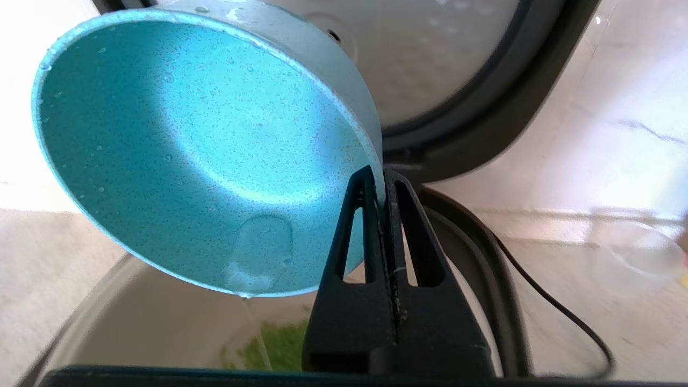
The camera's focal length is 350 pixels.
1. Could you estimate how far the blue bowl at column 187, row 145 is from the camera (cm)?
around 16.1 centimeters
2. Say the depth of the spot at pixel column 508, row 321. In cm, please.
around 22.5 centimeters
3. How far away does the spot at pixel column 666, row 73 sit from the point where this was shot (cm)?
around 31.5 centimeters
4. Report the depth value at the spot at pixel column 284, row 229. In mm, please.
around 172 millimeters
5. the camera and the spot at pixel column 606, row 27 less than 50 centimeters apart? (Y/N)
Y
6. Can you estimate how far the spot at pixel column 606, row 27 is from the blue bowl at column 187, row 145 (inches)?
around 13.6 inches
